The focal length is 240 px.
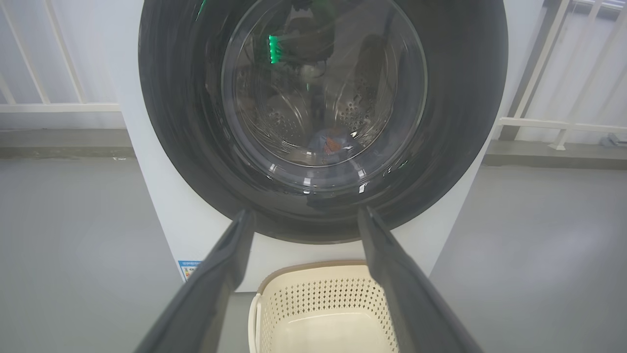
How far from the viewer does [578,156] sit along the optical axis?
4.445 ft

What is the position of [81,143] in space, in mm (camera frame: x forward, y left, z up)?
(1059, 1082, 210)

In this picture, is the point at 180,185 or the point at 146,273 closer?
the point at 180,185

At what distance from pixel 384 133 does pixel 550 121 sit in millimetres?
1593

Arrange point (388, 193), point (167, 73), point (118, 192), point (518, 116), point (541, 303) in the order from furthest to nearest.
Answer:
point (518, 116), point (118, 192), point (541, 303), point (388, 193), point (167, 73)

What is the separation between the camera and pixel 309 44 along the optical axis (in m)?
0.334

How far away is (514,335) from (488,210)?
1.884 feet

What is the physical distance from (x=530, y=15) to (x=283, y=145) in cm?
39.4

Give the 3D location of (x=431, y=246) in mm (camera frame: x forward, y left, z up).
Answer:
(520, -255, -126)

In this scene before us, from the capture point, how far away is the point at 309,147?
425mm

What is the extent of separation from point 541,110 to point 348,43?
1608 mm

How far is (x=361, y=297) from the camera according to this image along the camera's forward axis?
0.543 m

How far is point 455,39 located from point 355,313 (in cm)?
54.9

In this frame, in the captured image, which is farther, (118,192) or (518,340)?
(118,192)

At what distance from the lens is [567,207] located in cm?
101.3

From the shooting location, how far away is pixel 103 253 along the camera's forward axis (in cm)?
67.5

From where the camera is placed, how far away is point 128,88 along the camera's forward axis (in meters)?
0.329

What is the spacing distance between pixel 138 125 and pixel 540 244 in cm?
118.0

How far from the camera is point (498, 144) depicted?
4.563 ft

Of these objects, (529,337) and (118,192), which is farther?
(118,192)

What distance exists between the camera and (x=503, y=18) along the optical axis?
0.270 meters

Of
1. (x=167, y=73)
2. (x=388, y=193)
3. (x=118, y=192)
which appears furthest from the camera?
(x=118, y=192)

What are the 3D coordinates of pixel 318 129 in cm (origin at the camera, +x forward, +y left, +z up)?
(41.0, -0.6, 10.1)
